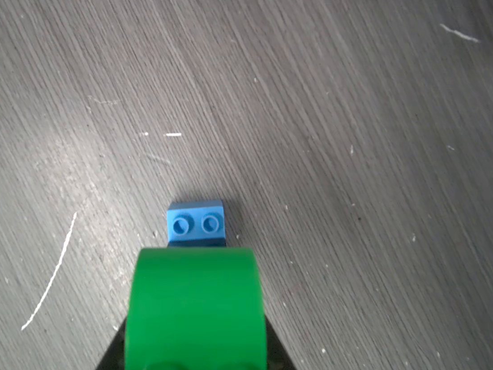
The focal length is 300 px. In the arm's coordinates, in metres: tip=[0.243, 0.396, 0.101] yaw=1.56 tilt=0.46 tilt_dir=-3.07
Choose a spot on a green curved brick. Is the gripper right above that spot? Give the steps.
Green curved brick: at (195, 331)
Spot straight below the gripper: (203, 327)
Offset right in the picture ≈ 0.000 m
Offset up in the picture ≈ 0.014 m
Picture right, in the arm's axes = (cos(yaw), sin(yaw)) = (cos(1.56), sin(1.56)) = (0.011, 1.000)
Picture up, in the arm's axes = (-sin(yaw), cos(yaw)) = (-1.000, 0.011)
Move = offset right × picture right + offset up × picture up = 0.000 × (0.011, 1.000) + 0.014 × (-1.000, 0.011) = (-0.014, 0.000) m
New position = tip + move = (0.243, 0.396) + (-0.014, 0.000) = (0.229, 0.396) m
Length of the move = √((-0.014)² + 0.000²) = 0.014 m
Lined up (within 0.02 m)? 0.014 < 0.02, so yes
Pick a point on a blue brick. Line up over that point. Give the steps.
Blue brick: at (197, 219)
Spot straight below the gripper: (203, 327)
Offset right in the picture ≈ -0.006 m
Offset up in the picture ≈ 0.018 m
Picture right, in the arm's axes = (cos(yaw), sin(yaw)) = (cos(1.56), sin(1.56)) = (0.011, 1.000)
Picture up, in the arm's axes = (-sin(yaw), cos(yaw)) = (-1.000, 0.011)
Move = offset right × picture right + offset up × picture up = -0.006 × (0.011, 1.000) + 0.018 × (-1.000, 0.011) = (-0.018, -0.006) m
New position = tip + move = (0.243, 0.396) + (-0.018, -0.006) = (0.225, 0.390) m
Length of the move = √((-0.018)² + (-0.006)²) = 0.019 m
Lined up to begin with (within 0.02 m)? 0.019 < 0.02, so yes
